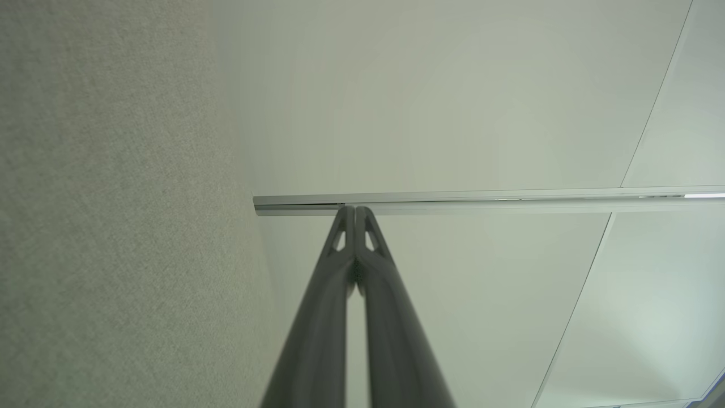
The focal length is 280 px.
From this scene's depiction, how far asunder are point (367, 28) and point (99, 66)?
1.733 ft

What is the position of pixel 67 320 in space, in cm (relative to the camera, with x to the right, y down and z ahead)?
(-15.8, 6.8, 13.9)

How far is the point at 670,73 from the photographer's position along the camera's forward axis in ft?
2.00

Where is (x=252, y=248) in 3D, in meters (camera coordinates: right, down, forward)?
(-0.163, 0.081, 0.412)

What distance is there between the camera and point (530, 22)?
0.58 m

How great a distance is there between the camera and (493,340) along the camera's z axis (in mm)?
1015

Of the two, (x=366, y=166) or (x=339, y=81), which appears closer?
(x=339, y=81)

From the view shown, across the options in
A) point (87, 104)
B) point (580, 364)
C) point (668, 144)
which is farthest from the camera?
point (580, 364)

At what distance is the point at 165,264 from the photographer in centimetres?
21.7

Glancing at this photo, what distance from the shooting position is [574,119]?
0.67 meters

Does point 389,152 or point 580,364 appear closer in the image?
point 389,152

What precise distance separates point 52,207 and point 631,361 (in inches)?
64.94

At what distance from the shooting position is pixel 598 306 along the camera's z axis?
90.1 centimetres

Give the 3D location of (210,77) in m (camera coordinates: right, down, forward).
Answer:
(-0.175, -0.134, 0.316)

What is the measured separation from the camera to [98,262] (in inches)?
6.26

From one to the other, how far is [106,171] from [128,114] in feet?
0.15

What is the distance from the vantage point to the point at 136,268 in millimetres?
188

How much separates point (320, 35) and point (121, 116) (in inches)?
19.84

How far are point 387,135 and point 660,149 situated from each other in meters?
0.70

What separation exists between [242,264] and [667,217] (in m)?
1.08

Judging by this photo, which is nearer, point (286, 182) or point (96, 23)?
point (96, 23)

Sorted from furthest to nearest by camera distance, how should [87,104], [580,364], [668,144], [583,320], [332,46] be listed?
[580,364]
[583,320]
[668,144]
[332,46]
[87,104]

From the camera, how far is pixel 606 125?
0.67m
